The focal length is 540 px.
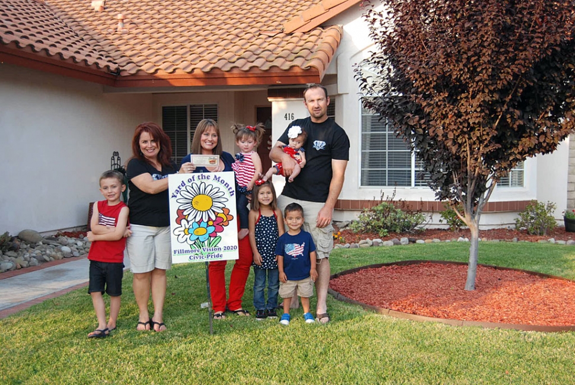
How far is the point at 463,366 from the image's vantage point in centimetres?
380

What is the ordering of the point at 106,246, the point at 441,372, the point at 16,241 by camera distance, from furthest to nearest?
the point at 16,241 → the point at 106,246 → the point at 441,372

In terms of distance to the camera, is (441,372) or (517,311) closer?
(441,372)

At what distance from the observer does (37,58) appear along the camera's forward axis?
8602 millimetres

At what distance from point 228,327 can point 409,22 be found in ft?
11.5

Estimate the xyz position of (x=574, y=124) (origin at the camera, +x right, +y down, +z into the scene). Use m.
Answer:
(2.74, -0.64, 5.17)

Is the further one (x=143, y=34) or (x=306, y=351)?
(x=143, y=34)

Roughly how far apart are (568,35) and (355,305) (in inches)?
128

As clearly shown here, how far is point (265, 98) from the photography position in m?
13.0

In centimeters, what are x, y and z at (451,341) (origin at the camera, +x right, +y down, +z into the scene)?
(130, 118, 429)

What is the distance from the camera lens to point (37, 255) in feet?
26.4

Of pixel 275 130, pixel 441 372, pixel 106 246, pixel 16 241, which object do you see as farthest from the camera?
pixel 275 130

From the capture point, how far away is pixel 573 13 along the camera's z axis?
16.7 ft

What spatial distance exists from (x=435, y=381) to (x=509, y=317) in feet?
5.78

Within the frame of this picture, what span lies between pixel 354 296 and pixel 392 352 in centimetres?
173

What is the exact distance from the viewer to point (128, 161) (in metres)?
4.78

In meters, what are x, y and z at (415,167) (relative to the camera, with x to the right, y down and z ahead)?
(2.55, -0.49, 10.77)

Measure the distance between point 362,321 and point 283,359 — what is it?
110 cm

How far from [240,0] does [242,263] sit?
33.0 feet

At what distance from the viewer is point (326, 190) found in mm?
4891

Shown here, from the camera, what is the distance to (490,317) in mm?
4984

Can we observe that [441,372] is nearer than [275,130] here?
Yes

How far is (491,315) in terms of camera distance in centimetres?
505
